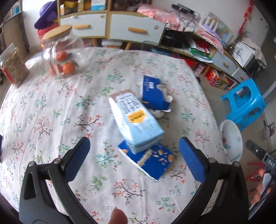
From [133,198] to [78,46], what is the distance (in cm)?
36.7

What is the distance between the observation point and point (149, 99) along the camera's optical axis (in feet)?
0.707

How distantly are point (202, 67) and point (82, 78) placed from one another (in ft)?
3.826

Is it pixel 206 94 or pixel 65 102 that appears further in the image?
pixel 206 94

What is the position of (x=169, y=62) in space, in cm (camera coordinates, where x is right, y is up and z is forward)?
(13.5, 17.4, 36.0)

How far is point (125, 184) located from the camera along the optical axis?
0.506ft

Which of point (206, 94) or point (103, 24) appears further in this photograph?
point (206, 94)

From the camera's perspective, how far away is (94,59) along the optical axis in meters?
0.293

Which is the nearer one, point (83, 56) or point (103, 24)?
point (83, 56)

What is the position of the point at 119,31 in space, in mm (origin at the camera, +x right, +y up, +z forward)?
(-100, 526, 586)

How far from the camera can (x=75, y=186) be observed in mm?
129

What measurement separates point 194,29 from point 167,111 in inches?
30.65

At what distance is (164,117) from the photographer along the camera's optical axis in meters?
0.239

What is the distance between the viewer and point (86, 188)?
13.4 cm

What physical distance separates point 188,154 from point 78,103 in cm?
22.3

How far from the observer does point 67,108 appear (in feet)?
0.654

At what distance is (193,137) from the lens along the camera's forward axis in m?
0.224
